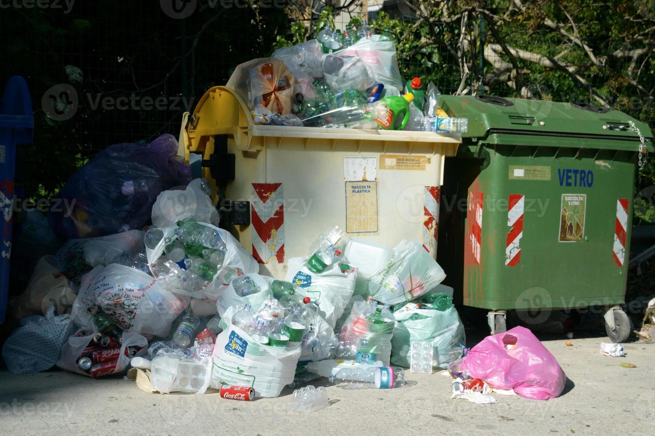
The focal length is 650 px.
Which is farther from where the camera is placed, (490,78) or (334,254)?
(490,78)

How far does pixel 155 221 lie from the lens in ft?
13.1

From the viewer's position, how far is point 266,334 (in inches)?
130

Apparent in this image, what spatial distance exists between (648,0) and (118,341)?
21.3 feet

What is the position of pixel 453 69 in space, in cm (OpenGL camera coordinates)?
(133, 157, -692)

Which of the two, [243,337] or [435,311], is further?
[435,311]

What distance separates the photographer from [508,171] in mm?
4438

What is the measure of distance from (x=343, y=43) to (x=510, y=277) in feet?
6.90

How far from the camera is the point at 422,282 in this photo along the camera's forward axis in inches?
164

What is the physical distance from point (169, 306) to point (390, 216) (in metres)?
1.58

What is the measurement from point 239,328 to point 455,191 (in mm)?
2180

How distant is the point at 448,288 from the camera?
4469 mm

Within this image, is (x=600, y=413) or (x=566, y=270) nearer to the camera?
(x=600, y=413)

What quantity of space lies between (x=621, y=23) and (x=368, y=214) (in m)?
4.77

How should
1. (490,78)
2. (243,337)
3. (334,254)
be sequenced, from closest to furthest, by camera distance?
(243,337), (334,254), (490,78)

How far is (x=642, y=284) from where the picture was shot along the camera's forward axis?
6.07m

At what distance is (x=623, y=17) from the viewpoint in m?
7.25

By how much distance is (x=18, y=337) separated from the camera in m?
3.58

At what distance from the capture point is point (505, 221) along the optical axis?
4438 mm

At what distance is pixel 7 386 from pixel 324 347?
1.63 m

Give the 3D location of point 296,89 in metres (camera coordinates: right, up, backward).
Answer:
(-0.21, 0.86, -4.37)

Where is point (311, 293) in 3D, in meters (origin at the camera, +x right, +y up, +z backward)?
(-0.09, -0.44, -3.81)

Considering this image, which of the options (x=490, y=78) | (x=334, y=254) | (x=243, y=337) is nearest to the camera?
(x=243, y=337)
